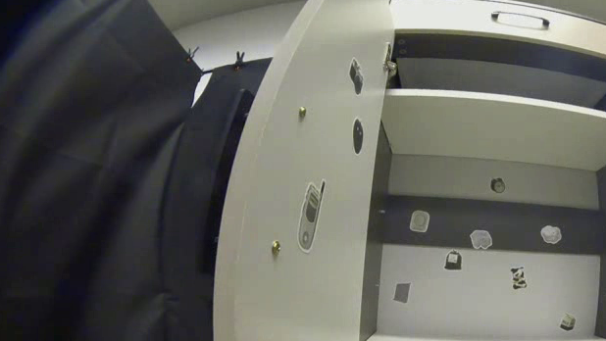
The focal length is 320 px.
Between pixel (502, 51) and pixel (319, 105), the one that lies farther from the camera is pixel (502, 51).
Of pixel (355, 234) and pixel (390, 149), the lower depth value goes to pixel (355, 234).
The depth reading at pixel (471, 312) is 509 millimetres.
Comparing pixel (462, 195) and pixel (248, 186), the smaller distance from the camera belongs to pixel (248, 186).
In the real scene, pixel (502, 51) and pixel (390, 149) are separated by 337 millimetres, point to point.
